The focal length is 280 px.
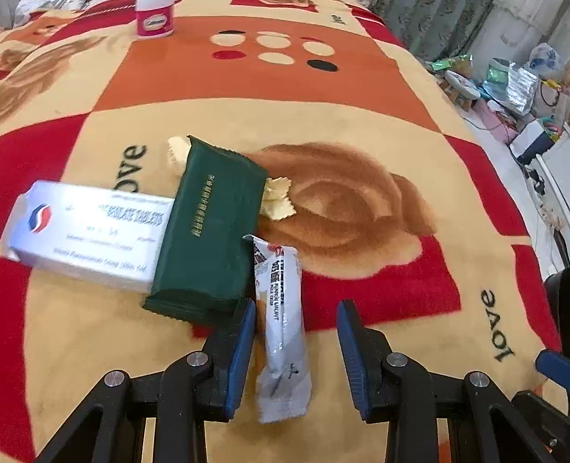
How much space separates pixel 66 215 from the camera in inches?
4.57

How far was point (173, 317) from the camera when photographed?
0.371ft

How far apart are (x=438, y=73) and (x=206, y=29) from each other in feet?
6.48

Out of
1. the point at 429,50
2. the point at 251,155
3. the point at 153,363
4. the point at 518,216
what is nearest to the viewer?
the point at 153,363

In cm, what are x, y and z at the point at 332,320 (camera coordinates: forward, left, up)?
(13.4, -2.4, -4.4)

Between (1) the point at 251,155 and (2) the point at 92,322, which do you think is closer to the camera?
(2) the point at 92,322

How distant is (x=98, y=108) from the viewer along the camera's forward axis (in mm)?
185

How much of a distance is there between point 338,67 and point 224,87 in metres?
0.14

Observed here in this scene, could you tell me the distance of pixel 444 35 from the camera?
151.9 cm

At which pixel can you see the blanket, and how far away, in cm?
[71, 353], 10.0 cm

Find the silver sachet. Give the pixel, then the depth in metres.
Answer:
(282, 334), 0.107 metres

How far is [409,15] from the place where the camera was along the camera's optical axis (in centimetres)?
141.8

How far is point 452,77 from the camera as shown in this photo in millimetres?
1318

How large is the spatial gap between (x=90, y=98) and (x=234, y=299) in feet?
0.75

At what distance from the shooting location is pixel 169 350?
114 millimetres

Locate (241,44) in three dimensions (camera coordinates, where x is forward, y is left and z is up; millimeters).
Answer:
(267, 51, 213)

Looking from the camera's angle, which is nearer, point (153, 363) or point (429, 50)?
point (153, 363)

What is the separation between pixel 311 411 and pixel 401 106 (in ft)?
0.92

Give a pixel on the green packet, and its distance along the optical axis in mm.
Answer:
[212, 234], 121 mm

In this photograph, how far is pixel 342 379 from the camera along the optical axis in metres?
0.12
